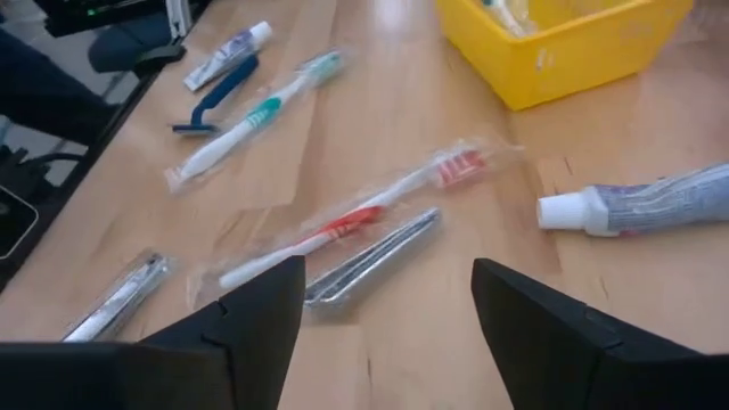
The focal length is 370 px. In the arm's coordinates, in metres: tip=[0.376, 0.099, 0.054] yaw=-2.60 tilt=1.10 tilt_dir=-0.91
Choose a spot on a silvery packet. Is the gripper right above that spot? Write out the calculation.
Silvery packet: at (370, 262)
Where the gripper would land: (422, 352)
Offset right in the image ≈ -0.022 m
Offset up in the image ≈ 0.046 m
Image right, in the arm's axes = (cos(yaw), sin(yaw)) = (cos(-2.60), sin(-2.60)) = (-0.857, -0.516)
Image up, in the arm's axes = (-sin(yaw), cos(yaw)) = (0.516, -0.857)
Move = offset right · image right + offset up · image up = -0.022 · (-0.857, -0.516) + 0.046 · (0.516, -0.857) = (0.043, -0.028) m
Goal = tip + move = (0.376, 0.099) + (0.043, -0.028) = (0.419, 0.071) m
Distance to move = √(0.043² + (-0.028)²) = 0.051 m
Lined up (within 0.02 m)? 0.051 ≥ 0.02, so no
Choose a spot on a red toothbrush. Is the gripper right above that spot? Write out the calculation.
Red toothbrush: at (353, 223)
Where the gripper would land: (422, 352)
Offset right in the image ≈ -0.031 m
Offset up in the image ≈ 0.072 m
Image right, in the arm's axes = (cos(yaw), sin(yaw)) = (cos(-2.60), sin(-2.60)) = (-0.857, -0.516)
Image up, in the arm's axes = (-sin(yaw), cos(yaw)) = (0.516, -0.857)
Move = offset right · image right + offset up · image up = -0.031 · (-0.857, -0.516) + 0.072 · (0.516, -0.857) = (0.064, -0.046) m
Goal = tip + move = (0.376, 0.099) + (0.064, -0.046) = (0.440, 0.053) m
Distance to move = √(0.064² + (-0.046)²) = 0.079 m
Lined up (within 0.02 m)? 0.079 ≥ 0.02, so no
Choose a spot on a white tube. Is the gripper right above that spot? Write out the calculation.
White tube: at (650, 199)
Where the gripper would land: (422, 352)
Offset right in the image ≈ 0.105 m
Offset up in the image ≈ 0.049 m
Image right, in the arm's axes = (cos(yaw), sin(yaw)) = (cos(-2.60), sin(-2.60)) = (-0.857, -0.516)
Image up, in the arm's axes = (-sin(yaw), cos(yaw)) = (0.516, -0.857)
Move = offset right · image right + offset up · image up = 0.105 · (-0.857, -0.516) + 0.049 · (0.516, -0.857) = (-0.065, -0.096) m
Goal = tip + move = (0.376, 0.099) + (-0.065, -0.096) = (0.311, 0.003) m
Distance to move = √((-0.065)² + (-0.096)²) = 0.116 m
Lined up (within 0.02 m)? 0.116 ≥ 0.02, so no
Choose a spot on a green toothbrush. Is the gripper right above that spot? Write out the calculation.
Green toothbrush: at (251, 120)
Where the gripper would land: (422, 352)
Offset right in the image ≈ -0.112 m
Offset up in the image ≈ 0.182 m
Image right, in the arm's axes = (cos(yaw), sin(yaw)) = (cos(-2.60), sin(-2.60)) = (-0.857, -0.516)
Image up, in the arm's axes = (-sin(yaw), cos(yaw)) = (0.516, -0.857)
Move = offset right · image right + offset up · image up = -0.112 · (-0.857, -0.516) + 0.182 · (0.516, -0.857) = (0.190, -0.098) m
Goal = tip + move = (0.376, 0.099) + (0.190, -0.098) = (0.566, 0.001) m
Distance to move = √(0.190² + (-0.098)²) = 0.214 m
Lined up (within 0.02 m)? 0.214 ≥ 0.02, so no
